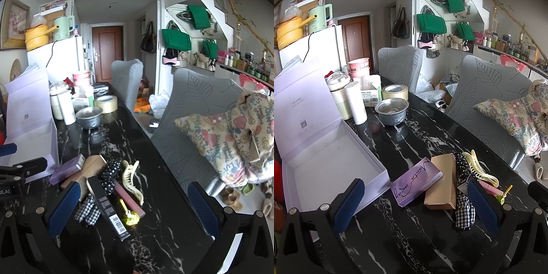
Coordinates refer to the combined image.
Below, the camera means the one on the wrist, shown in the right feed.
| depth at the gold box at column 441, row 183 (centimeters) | 20 |
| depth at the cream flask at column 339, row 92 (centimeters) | 33 |
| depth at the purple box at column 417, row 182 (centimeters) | 20 |
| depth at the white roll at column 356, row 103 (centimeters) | 35 |
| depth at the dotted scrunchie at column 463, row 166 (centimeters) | 23 |
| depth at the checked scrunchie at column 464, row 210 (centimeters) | 17 |
